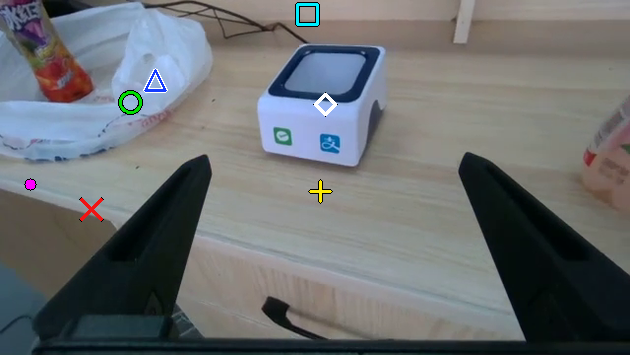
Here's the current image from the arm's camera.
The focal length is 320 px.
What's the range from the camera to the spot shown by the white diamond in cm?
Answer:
Looking through the camera, the spot shown by the white diamond is about 27.0 centimeters away.
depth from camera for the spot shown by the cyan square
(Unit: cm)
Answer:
From where the picture was taken, the spot shown by the cyan square is about 61.6 centimeters away.
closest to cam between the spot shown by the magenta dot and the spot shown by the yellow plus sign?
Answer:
Weighing the spot shown by the magenta dot against the spot shown by the yellow plus sign for camera distance, the nearer is the spot shown by the yellow plus sign.
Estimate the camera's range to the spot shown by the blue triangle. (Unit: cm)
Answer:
The spot shown by the blue triangle appears at a camera distance of 40.9 centimeters.
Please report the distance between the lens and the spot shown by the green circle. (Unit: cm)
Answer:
The image puts the spot shown by the green circle at a depth of 41.6 centimeters.
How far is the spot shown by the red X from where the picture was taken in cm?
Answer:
The spot shown by the red X lies at roughly 31.4 centimeters from the camera.
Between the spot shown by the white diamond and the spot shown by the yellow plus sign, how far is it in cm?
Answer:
The spot shown by the yellow plus sign and the spot shown by the white diamond are 7.5 centimeters apart.
